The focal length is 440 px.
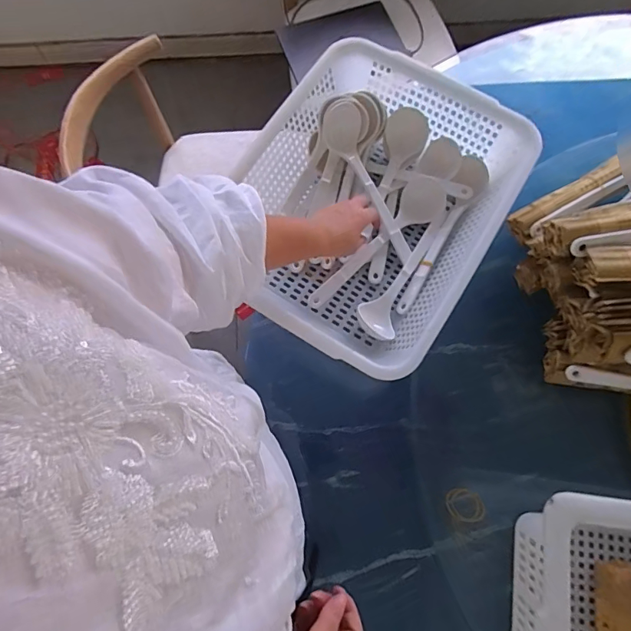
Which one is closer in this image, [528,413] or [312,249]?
[312,249]

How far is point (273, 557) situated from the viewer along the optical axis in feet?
1.050

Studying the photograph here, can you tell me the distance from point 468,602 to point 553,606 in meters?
0.192

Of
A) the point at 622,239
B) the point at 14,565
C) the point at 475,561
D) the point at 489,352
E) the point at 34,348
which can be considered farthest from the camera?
the point at 489,352

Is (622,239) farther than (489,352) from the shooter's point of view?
No

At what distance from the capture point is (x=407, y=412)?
2.096 feet

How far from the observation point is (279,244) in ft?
1.597

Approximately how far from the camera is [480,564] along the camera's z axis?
585 mm

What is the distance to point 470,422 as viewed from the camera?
62.9 cm

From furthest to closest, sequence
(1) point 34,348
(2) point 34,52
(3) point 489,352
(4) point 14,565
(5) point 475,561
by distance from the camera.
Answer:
1. (2) point 34,52
2. (3) point 489,352
3. (5) point 475,561
4. (1) point 34,348
5. (4) point 14,565

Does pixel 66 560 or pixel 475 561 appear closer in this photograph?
pixel 66 560

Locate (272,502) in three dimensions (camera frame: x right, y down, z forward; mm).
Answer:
(-33, 145, 342)

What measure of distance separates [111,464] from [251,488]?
0.099 metres

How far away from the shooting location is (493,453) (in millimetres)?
618

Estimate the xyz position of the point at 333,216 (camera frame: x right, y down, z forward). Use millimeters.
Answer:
(24, -130, 574)

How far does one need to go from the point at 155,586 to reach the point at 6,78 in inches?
97.37

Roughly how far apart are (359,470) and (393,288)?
0.893 feet

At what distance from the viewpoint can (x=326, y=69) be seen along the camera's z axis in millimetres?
665

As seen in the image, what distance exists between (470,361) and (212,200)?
44.4 centimetres

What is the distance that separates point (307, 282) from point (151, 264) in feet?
1.385

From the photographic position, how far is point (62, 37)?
71.28 inches

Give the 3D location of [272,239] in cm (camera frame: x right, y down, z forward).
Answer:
(-4.6, -8.2, 47.6)

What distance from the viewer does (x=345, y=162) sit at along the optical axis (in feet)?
2.300
